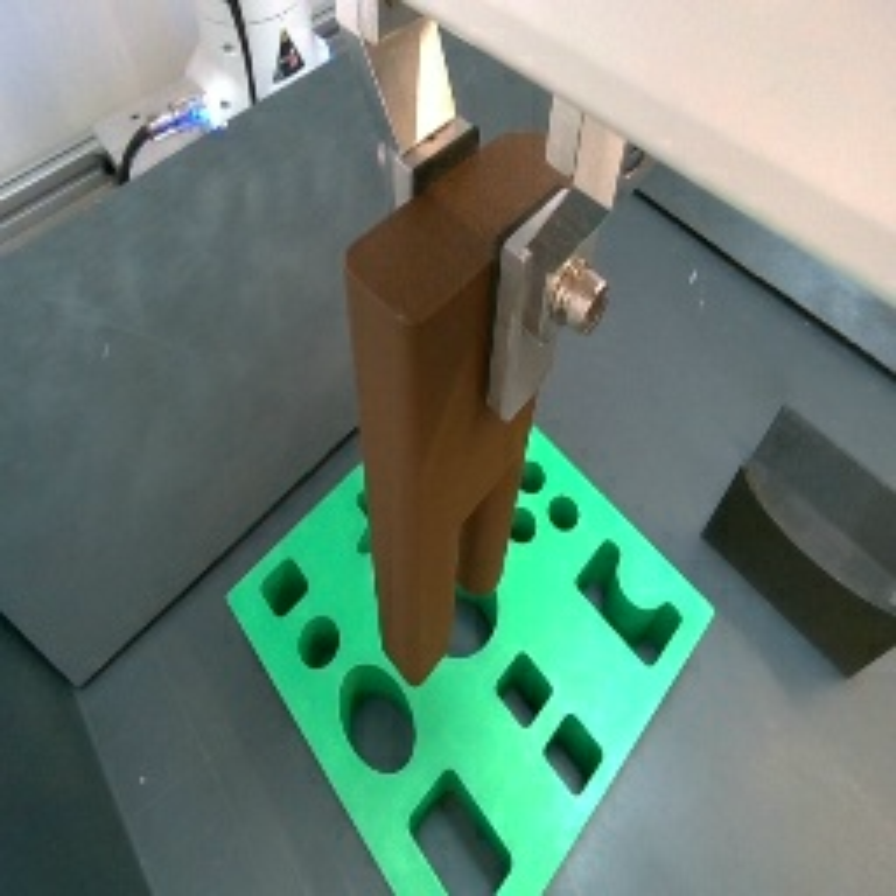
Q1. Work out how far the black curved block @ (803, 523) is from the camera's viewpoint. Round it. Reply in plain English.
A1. Depth: 42 centimetres.

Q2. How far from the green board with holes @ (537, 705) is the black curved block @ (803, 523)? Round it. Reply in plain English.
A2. It's about 24 centimetres.

